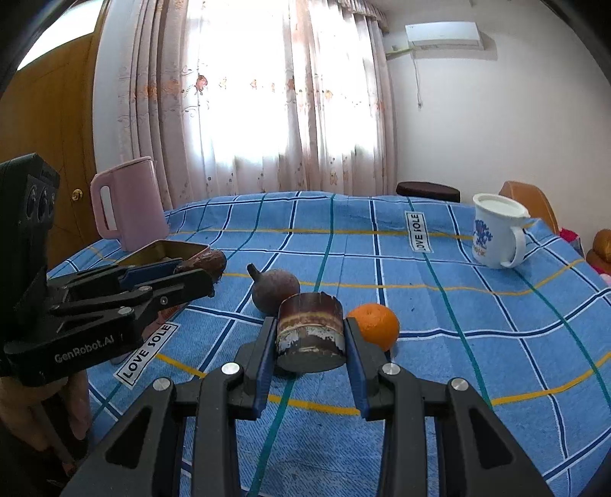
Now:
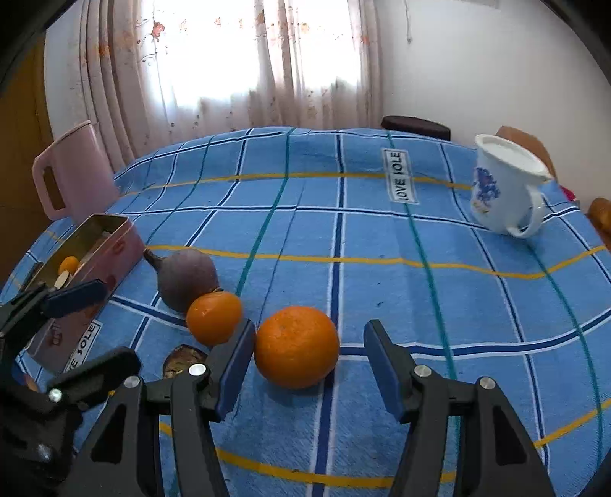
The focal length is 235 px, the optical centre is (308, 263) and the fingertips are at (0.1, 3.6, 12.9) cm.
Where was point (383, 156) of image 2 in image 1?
[406, 217]
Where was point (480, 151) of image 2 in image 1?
[476, 207]
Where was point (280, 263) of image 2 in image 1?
[340, 288]
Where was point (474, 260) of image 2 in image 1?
[475, 285]
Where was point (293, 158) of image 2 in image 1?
[336, 218]
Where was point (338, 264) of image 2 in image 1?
[382, 289]
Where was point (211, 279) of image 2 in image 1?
[298, 290]
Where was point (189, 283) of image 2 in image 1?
[285, 289]
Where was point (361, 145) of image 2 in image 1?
[389, 209]
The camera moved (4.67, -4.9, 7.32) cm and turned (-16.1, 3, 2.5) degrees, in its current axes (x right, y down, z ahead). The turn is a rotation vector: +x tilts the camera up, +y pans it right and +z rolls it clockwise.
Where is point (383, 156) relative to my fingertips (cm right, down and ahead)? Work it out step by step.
Same point in image 1: (406, 217)
Lens distortion: too large to triangulate
Depth ≈ 28.2 cm
Right of the camera ≈ 10.3 cm
Down from the camera ≈ -14.5 cm
From the fingertips = (right, down, depth) − fingertips = (10.3, -14.5, 28.2) − (0.1, 3.6, 12.9) = (10.2, -18.1, 15.3) cm
Between the fingers? no
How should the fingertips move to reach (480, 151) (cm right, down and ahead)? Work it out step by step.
Same point in image 1: (476, 207)
Lens distortion: too large to triangulate
Depth ≈ 18.0 cm
Right of the camera ≈ 18.6 cm
Down from the camera ≈ -12.0 cm
From the fingertips = (right, down, depth) − fingertips = (18.6, -12.0, 18.0) − (0.1, 3.6, 12.9) = (18.5, -15.6, 5.1) cm
Between the fingers? no
